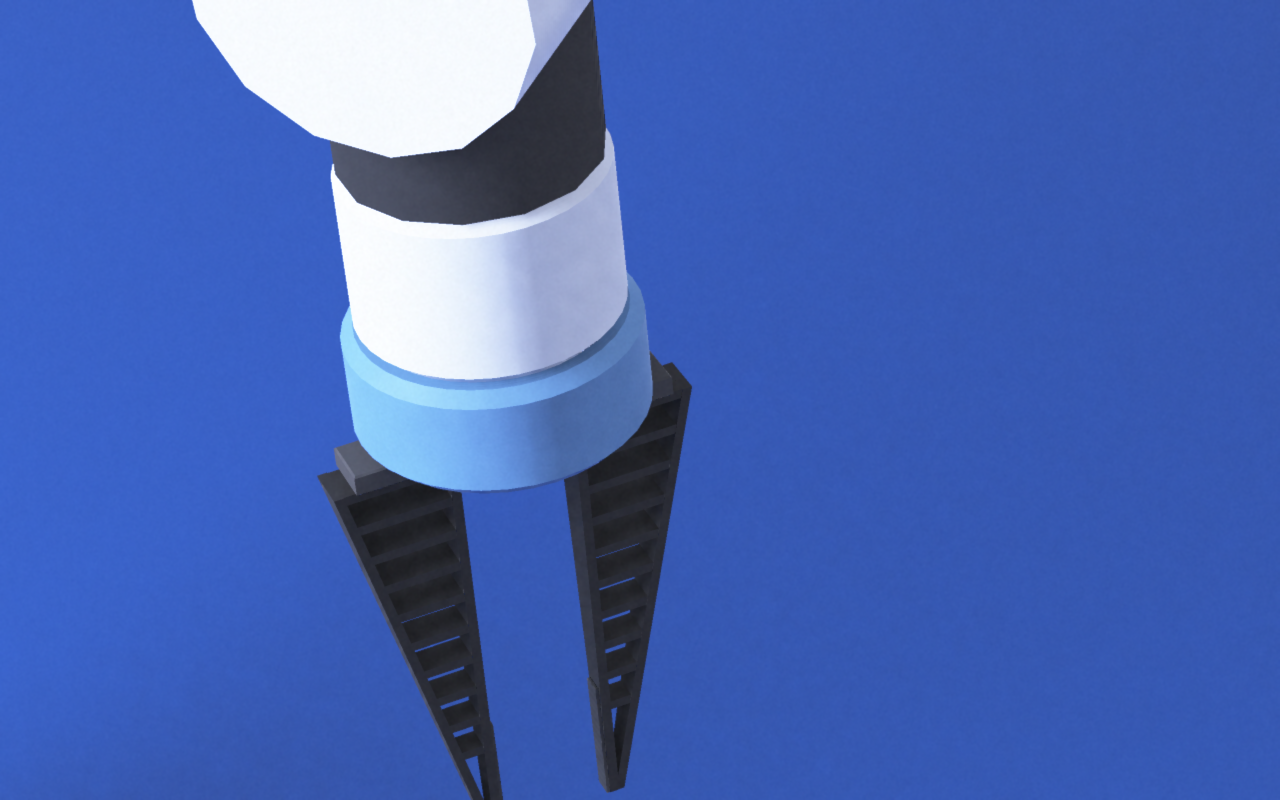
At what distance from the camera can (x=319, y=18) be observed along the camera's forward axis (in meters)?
0.870

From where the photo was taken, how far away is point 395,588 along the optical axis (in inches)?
38.87

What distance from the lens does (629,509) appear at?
1005 millimetres

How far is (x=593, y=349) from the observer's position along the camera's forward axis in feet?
3.096

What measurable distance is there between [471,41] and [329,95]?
0.042 m

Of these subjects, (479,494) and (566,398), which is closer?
(566,398)

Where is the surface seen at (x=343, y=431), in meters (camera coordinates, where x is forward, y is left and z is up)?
(1.599, 0.121, -0.013)

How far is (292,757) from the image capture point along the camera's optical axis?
4.787 ft

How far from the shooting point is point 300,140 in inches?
68.66

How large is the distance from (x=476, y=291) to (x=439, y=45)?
77mm

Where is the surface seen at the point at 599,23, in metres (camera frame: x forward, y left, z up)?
(1.828, 0.019, 0.176)

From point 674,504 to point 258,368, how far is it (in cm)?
18.6

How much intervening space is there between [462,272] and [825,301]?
780 mm

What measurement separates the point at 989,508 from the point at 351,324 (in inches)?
26.31

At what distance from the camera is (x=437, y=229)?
91.1 cm

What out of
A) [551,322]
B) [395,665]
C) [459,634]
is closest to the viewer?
[551,322]

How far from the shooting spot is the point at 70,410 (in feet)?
5.238

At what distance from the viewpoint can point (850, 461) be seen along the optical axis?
160.8 cm

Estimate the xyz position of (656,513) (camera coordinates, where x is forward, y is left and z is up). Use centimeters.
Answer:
(101.4, -0.4, -2.9)

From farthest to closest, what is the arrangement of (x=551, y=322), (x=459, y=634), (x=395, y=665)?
(x=395, y=665) > (x=459, y=634) > (x=551, y=322)

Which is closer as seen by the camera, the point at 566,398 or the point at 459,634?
the point at 566,398

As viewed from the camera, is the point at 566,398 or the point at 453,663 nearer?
the point at 566,398

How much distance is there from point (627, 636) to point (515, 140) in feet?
0.591
